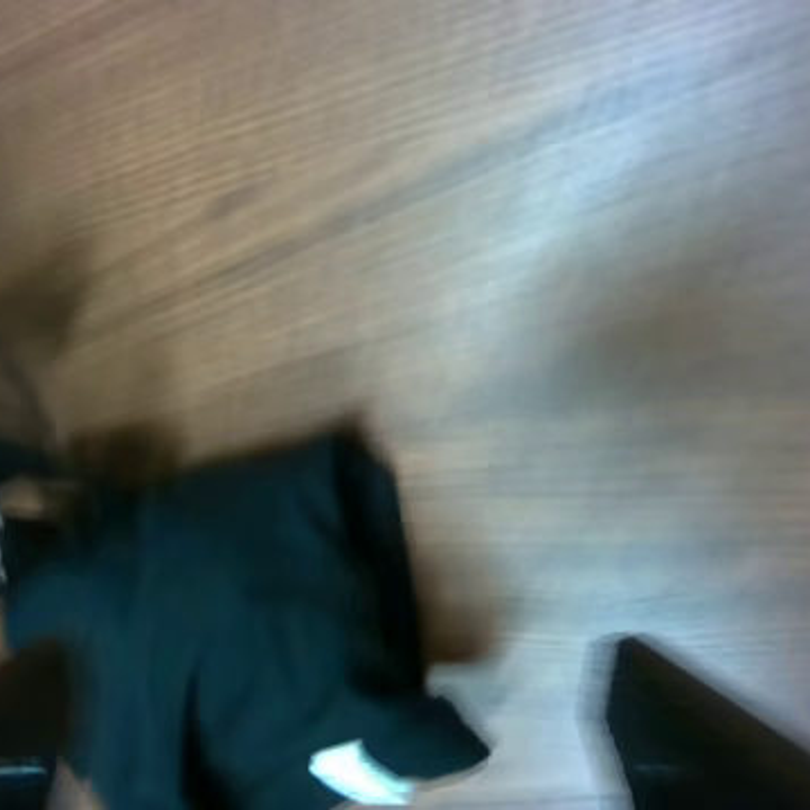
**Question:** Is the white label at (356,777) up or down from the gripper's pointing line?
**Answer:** down

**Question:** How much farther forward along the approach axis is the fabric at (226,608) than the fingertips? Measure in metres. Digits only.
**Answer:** 0.172

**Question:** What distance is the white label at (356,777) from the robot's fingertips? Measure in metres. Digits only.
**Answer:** 0.235

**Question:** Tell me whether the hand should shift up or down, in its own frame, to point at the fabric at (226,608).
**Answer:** down

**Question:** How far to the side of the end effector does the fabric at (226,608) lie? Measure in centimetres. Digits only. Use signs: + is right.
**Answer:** -4.8

